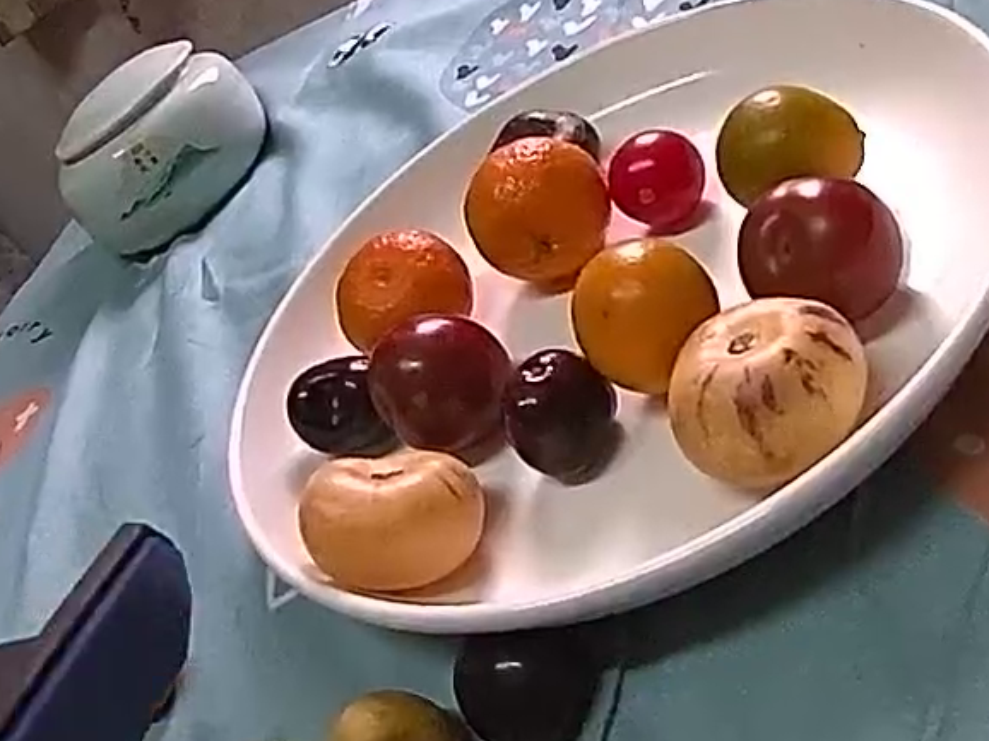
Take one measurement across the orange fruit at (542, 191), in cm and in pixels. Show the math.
True span ~ 4.5 cm
Endpoints: (514, 275), (560, 139)
Span in pixels = sqrt((560 - 514)**2 + (275 - 139)**2) = 144 px
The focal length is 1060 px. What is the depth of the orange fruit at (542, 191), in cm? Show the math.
Depth = focal length * true span / span in pixels = 1060 * 4.5 / 144 = 33.1 cm
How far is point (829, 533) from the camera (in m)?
0.225
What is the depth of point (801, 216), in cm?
24.8
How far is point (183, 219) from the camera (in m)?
0.570
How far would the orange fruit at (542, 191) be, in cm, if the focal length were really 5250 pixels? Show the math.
Depth = focal length * true span / span in pixels = 5250 * 4.5 / 144 = 164.1 cm
